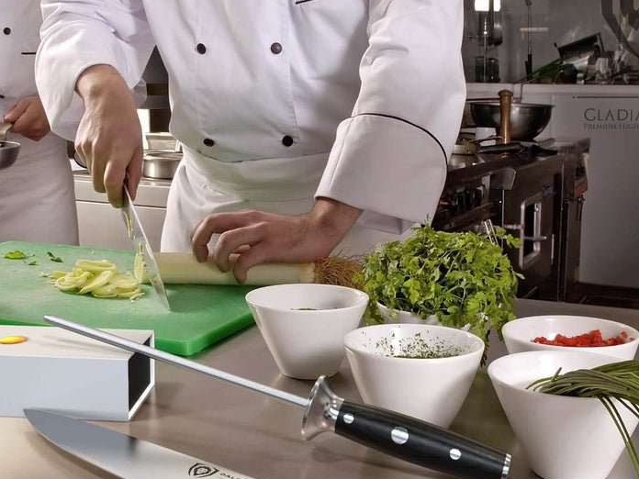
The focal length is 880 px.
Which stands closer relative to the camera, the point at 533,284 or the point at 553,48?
the point at 533,284

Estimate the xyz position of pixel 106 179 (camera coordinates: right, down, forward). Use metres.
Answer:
(-0.30, -0.09, 1.24)

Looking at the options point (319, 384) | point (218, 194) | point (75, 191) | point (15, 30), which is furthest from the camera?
point (75, 191)

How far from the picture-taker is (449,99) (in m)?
1.35

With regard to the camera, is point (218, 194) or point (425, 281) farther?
point (218, 194)

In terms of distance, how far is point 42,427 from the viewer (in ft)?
2.38

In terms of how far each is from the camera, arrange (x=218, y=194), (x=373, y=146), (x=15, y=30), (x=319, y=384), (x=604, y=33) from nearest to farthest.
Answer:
(x=319, y=384) → (x=373, y=146) → (x=218, y=194) → (x=15, y=30) → (x=604, y=33)

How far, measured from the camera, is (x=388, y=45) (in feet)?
4.34

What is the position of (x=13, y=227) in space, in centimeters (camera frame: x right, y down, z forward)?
(-85, -3, 242)

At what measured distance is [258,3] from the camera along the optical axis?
4.85ft

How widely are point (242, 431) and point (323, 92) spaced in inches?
35.4

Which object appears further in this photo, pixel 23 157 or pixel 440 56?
pixel 23 157

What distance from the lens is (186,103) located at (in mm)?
1577

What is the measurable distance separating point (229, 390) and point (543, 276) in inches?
83.3

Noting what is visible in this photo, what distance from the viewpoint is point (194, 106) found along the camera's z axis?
5.15ft

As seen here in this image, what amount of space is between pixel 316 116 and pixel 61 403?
0.89 meters

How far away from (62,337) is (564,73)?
398 centimetres

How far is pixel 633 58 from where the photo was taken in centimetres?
430

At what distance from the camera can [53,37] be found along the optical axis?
1523 mm

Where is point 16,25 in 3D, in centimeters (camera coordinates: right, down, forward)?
(-81, -57, 233)

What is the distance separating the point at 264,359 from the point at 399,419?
0.33 meters

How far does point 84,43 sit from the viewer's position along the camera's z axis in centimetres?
148

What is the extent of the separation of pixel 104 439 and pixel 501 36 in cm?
421
